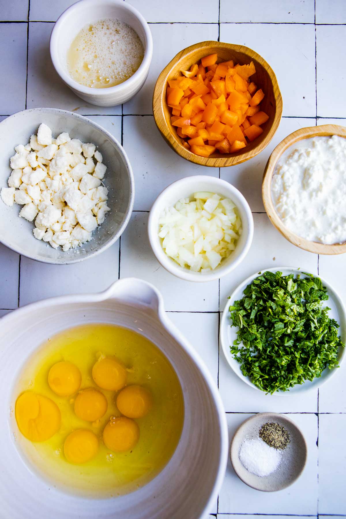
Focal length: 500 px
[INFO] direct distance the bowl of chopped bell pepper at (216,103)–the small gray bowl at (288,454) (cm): 37
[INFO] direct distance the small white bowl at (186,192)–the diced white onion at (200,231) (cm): 4
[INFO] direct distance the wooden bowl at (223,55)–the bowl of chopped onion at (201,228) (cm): 17
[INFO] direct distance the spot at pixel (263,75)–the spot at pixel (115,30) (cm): 15
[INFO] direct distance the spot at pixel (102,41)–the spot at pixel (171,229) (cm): 20
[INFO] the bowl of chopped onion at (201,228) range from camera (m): 0.49
